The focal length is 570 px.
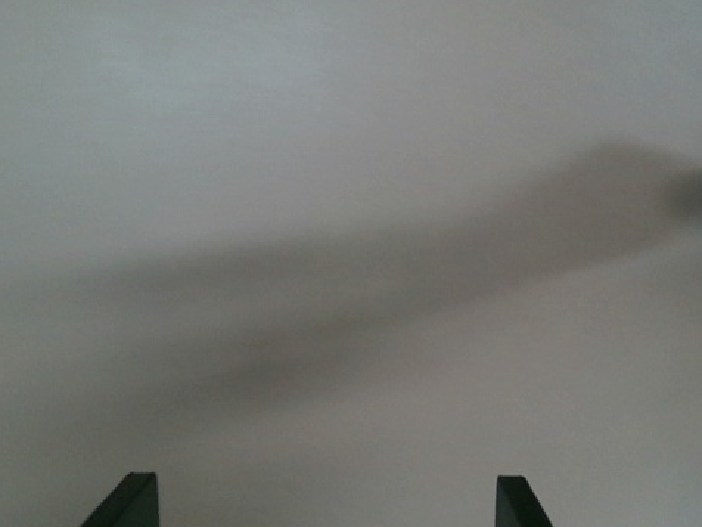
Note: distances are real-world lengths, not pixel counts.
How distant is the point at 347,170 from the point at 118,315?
211mm

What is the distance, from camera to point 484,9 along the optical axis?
1.470 feet

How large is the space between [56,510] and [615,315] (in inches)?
20.30

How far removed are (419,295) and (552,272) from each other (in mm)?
124

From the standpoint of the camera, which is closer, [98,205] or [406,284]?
[98,205]

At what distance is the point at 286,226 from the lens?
45.6cm

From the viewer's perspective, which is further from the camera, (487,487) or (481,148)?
(487,487)

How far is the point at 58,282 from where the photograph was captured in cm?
43.3

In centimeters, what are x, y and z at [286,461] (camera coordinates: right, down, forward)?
(-5.6, 17.2, 49.7)

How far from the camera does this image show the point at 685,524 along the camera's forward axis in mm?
591

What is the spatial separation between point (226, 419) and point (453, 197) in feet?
0.873

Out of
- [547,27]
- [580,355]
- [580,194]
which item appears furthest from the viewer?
[580,355]

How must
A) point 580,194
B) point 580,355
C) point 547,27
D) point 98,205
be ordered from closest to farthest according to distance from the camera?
point 98,205 → point 547,27 → point 580,194 → point 580,355

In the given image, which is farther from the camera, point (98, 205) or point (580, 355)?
point (580, 355)

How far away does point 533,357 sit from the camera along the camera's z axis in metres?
0.520

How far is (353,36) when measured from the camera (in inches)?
17.12

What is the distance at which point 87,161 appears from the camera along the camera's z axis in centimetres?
42.0

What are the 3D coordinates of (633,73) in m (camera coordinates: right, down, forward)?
(0.241, -0.162, 0.480)

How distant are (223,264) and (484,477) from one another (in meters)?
0.315

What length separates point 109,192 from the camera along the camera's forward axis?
16.82 inches

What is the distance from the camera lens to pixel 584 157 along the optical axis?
488mm

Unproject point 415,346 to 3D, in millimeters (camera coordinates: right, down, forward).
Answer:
(56, 72, 497)

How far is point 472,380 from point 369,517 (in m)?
0.159
